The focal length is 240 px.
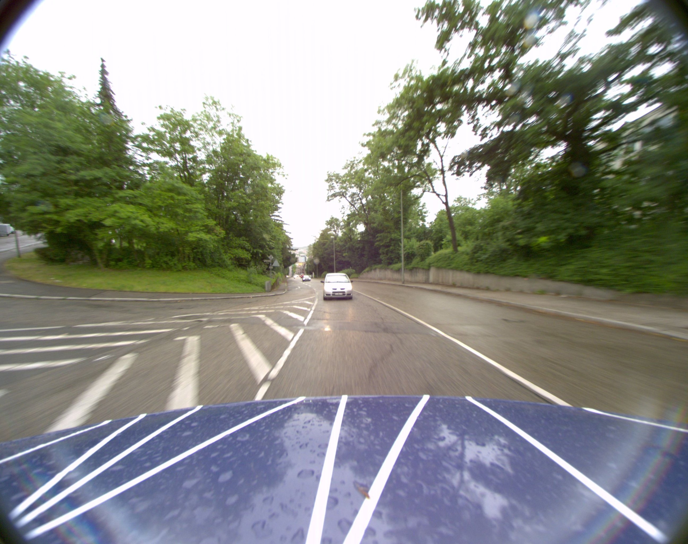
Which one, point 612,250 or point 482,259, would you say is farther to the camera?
point 482,259

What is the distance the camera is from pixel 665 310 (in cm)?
698

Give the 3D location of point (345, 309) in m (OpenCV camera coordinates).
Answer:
(-0.01, 1.50, 10.54)

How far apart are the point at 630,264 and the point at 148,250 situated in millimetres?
25854

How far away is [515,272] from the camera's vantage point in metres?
12.1

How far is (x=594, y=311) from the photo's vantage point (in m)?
7.40

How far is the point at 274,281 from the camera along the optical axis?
27.1 m

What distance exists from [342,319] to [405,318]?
2110 millimetres

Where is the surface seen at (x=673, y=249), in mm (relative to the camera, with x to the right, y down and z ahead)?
(9712, -754, 7152)

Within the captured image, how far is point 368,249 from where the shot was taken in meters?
37.5

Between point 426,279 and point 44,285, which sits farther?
point 426,279

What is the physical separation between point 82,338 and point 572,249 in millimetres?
17465

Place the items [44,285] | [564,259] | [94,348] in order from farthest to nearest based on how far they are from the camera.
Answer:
[44,285] → [564,259] → [94,348]

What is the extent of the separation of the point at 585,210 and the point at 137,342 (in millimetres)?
17183

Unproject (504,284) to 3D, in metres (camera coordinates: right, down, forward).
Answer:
(8.53, 0.53, 12.95)

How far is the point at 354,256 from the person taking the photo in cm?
4533

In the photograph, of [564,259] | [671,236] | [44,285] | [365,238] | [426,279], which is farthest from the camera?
[365,238]

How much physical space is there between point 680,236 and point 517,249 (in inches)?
204

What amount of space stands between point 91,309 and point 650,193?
67.6ft

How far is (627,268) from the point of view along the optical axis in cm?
799

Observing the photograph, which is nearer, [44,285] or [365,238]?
[44,285]

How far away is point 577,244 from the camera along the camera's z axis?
10316mm

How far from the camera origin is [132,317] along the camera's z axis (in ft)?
30.4
